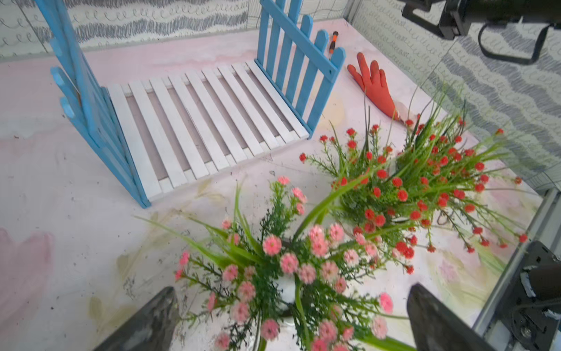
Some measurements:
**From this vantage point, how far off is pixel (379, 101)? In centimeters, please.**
52.2 centimeters.

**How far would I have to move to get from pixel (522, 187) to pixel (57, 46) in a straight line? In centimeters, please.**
79.2 centimeters.

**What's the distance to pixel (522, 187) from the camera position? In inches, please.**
19.2 inches.

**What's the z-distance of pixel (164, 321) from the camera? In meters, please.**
0.089 meters.

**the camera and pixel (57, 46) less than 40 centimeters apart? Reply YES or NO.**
YES.

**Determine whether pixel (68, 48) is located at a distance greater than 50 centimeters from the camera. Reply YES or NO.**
NO.

